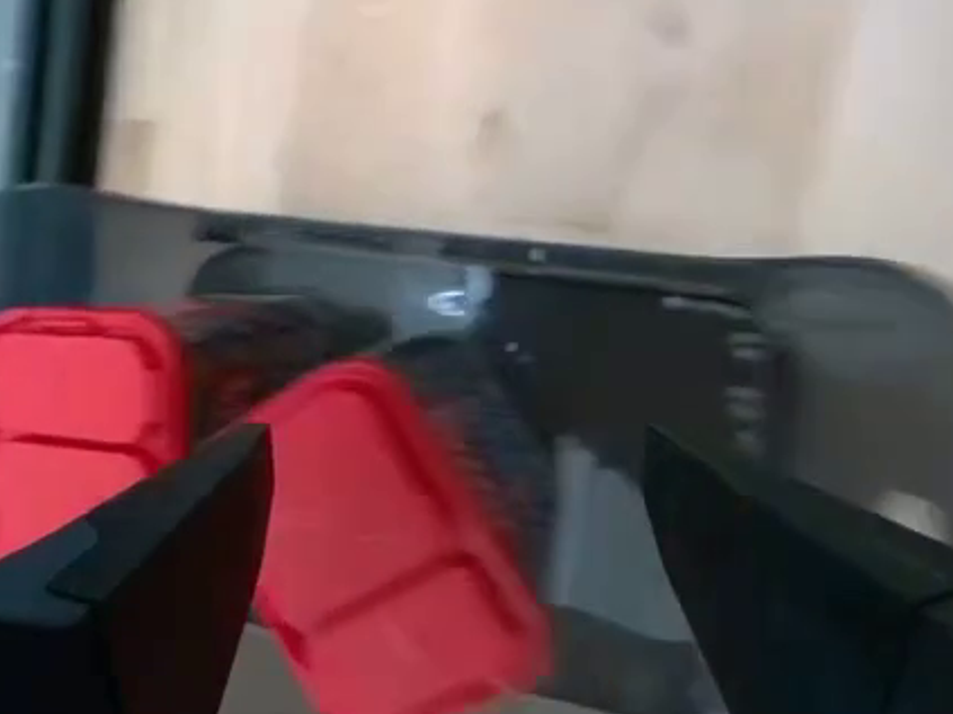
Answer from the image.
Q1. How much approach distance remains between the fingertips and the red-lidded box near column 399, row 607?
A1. 0.6cm

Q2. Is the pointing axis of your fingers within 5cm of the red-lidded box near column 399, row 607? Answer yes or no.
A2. yes

